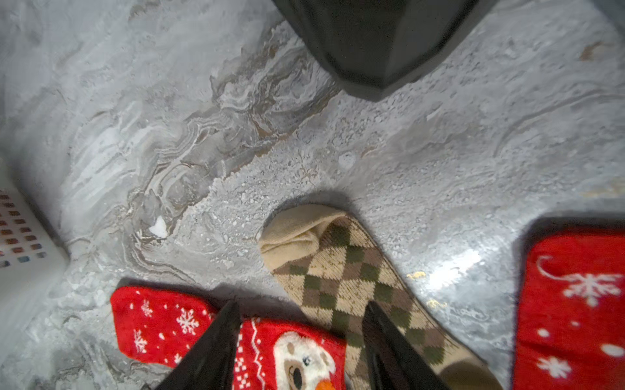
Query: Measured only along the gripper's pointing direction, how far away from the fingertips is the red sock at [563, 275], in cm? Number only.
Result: 2.0
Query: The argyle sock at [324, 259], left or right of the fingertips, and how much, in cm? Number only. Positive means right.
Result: 1.2
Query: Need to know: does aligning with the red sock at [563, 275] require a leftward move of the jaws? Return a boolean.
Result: false
